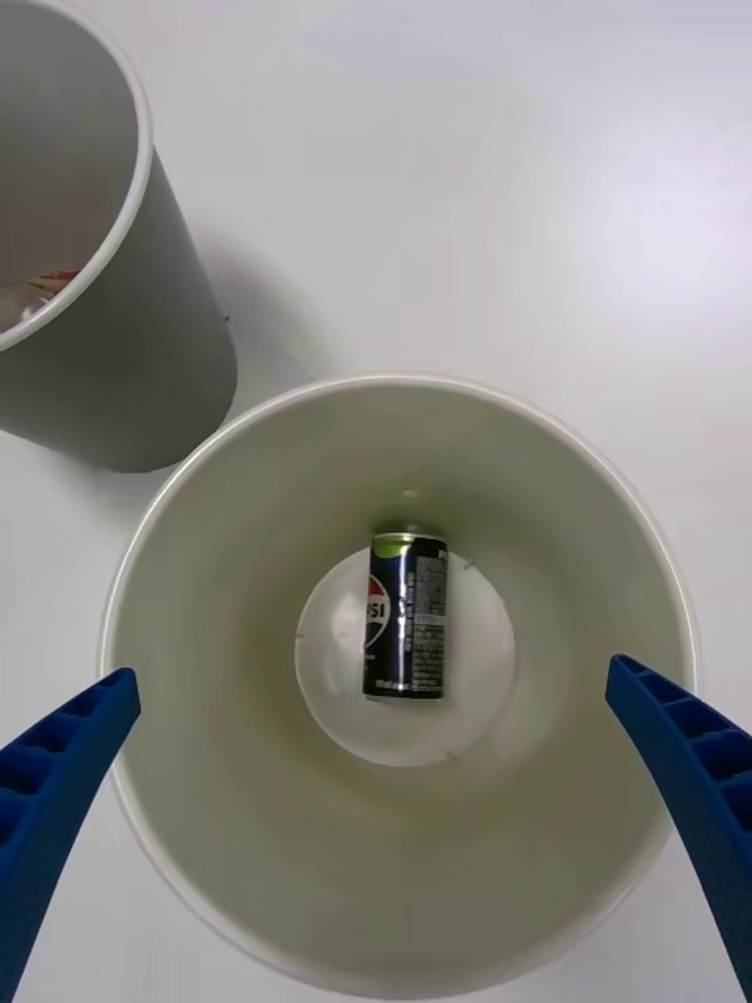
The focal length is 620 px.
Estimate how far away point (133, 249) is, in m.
0.26
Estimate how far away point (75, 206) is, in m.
0.37
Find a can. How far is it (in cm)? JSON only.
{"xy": [408, 615], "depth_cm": 36.8}
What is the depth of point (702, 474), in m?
0.43
